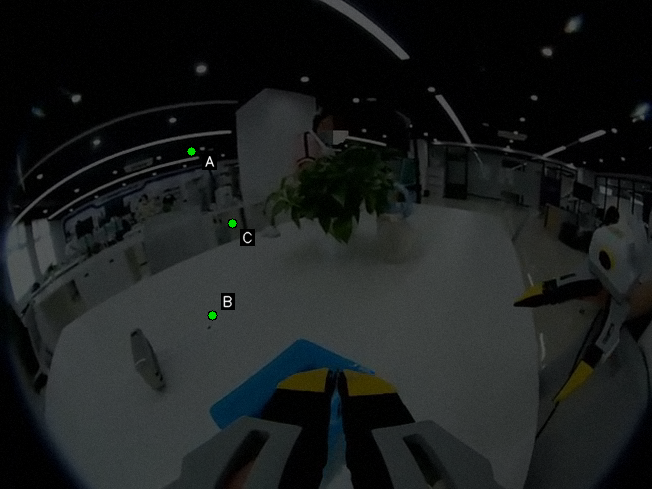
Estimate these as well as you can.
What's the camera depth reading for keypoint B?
0.43 m
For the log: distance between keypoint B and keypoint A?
5.23 m
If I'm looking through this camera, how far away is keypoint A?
3.61 m
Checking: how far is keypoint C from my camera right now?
3.40 m
